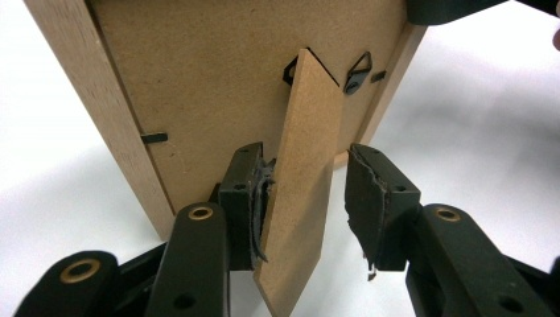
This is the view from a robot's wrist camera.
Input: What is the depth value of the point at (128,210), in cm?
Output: 14.3 cm.
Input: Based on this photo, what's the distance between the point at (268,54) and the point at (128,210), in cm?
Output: 10.6 cm.
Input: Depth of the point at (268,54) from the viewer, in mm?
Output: 94 mm.
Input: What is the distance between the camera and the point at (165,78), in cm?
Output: 8.1 cm.
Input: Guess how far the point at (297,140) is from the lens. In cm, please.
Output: 8.9 cm.
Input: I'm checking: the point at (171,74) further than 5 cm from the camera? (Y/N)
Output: Y.
